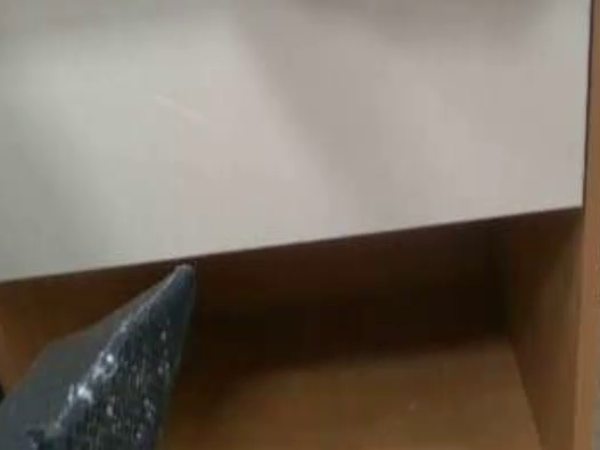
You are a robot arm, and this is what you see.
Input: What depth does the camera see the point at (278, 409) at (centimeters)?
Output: ~58.1 cm.
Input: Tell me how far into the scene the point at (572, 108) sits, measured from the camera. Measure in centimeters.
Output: ~30.1 cm.
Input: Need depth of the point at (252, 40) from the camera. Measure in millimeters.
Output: ~312 mm.
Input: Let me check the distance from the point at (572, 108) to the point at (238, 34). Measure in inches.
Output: ~7.5 in.
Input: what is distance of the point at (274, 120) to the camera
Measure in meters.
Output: ~0.325 m.
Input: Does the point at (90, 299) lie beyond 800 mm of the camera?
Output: No.
